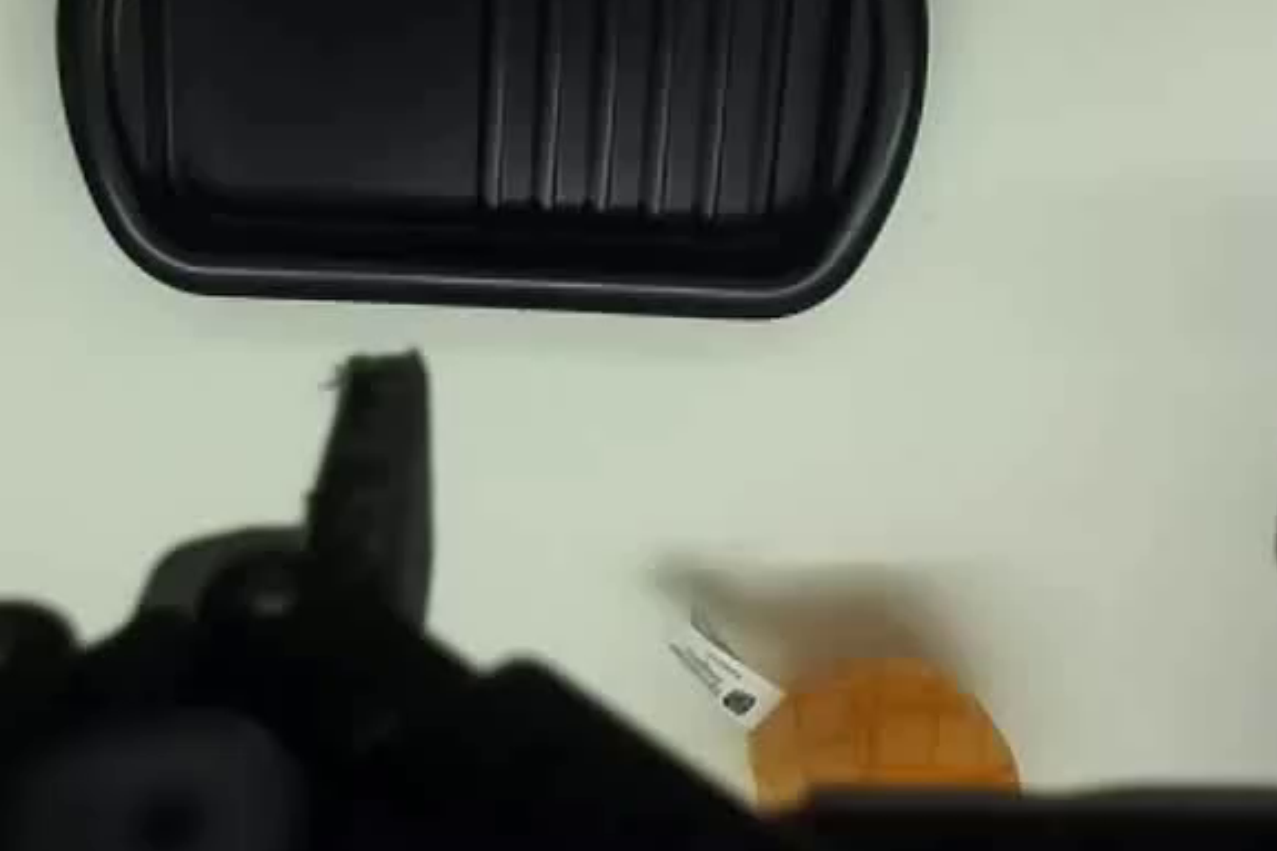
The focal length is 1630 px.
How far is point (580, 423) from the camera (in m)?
0.550
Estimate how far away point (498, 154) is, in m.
0.517
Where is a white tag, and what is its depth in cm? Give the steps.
Position in the image: (742, 694)
Edges: (672, 630), (767, 714)
Size in the image = sqrt((767 - 672)^2 + (714 - 630)^2) = 127 px
Real size: about 4.4 cm
Depth = focal length * real size / size in the image = 1630 * 4.4 / 127 = 56.5 cm
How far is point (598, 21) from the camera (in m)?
0.503
